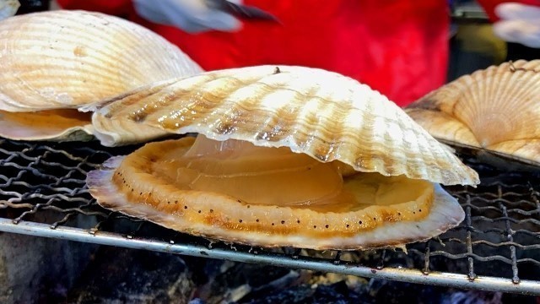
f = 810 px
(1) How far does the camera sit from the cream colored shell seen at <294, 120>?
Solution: about 9.6 in
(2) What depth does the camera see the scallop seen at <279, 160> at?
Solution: about 10.9 in
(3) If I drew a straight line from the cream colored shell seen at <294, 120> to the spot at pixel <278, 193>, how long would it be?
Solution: about 1.3 in
